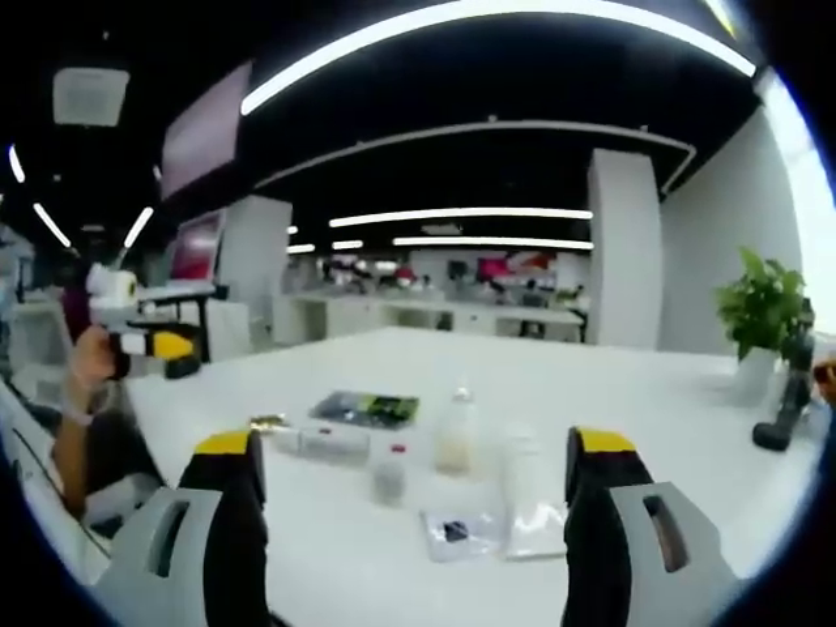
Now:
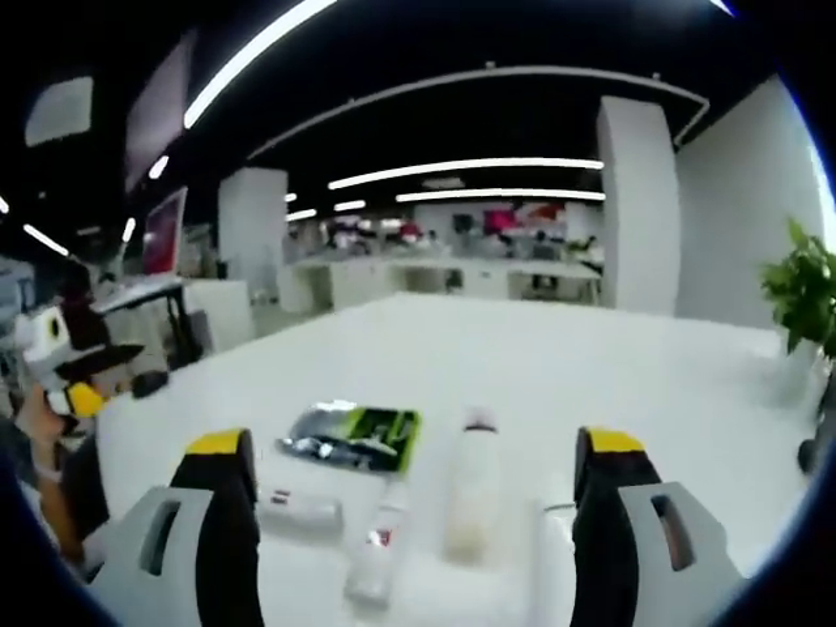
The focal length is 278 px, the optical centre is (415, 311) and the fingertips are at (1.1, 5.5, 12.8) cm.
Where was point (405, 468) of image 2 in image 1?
[410, 427]
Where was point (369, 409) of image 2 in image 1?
[380, 397]
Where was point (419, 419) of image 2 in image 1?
[420, 403]
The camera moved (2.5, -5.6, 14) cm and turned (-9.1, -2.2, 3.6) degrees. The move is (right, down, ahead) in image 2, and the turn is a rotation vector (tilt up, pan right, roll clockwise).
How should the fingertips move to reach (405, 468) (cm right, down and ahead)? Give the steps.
Same point in image 1: (410, 427)
Lens distortion: too large to triangulate
Estimated depth ≈ 24.8 cm
Right of the camera ≈ -1.0 cm
Down from the camera ≈ 15.7 cm
From the fingertips = (right, down, depth) - fingertips = (-1.0, 15.7, 24.8) - (1.1, 5.5, 12.8) = (-2.1, 10.2, 12.0) cm
Between the fingers? no
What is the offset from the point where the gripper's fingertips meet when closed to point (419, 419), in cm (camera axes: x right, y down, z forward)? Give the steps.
Same point in image 1: (420, 403)
Lens distortion: small
Without the rotation = (420, 403) rotated by (9.1, 2.2, -3.6) degrees = (435, 355)
Disparity in y = 355 - 419 = -64 px
Pixels from centre = 355 - 311 = 44 px
Depth = (focal length · move down - pixels from centre · move ahead) / disparity = (278 · (-5.6) - 44 · 14) / (-64) = (-1556.8 - 616) / (-64) = -2172.8 / (-64) = 34.0 cm
Right of the camera ≈ 0.5 cm
Down from the camera ≈ 14.0 cm
From the fingertips = (right, down, depth) - fingertips = (0.5, 14.0, 34.0) - (1.1, 5.5, 12.8) = (-0.6, 8.5, 21.2) cm
Between the fingers? no
